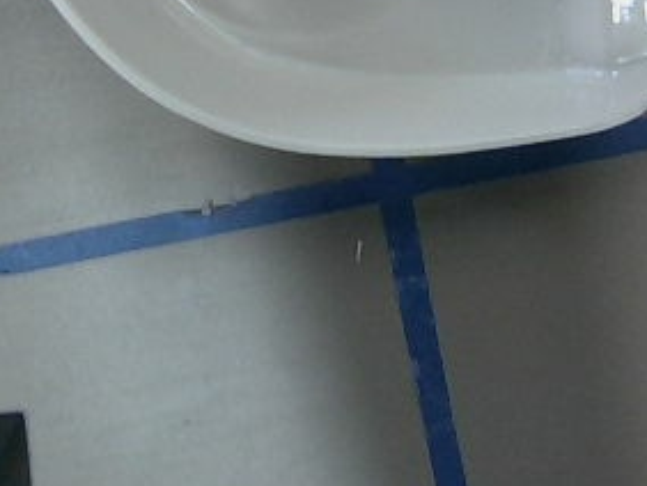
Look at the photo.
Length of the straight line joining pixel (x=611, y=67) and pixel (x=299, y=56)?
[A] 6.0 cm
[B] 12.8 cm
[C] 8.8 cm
C
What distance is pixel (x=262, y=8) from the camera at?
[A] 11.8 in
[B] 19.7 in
A
